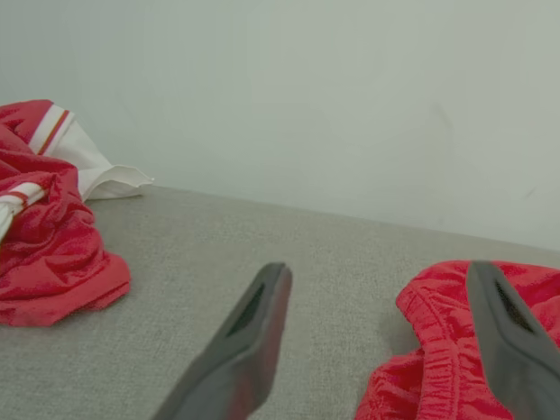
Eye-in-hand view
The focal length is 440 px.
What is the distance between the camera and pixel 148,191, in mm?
442 mm
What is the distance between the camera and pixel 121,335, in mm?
257 mm
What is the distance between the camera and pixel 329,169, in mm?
618 mm
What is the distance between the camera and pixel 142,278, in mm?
303 mm
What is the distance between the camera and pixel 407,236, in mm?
395 mm
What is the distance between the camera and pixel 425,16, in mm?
513 mm
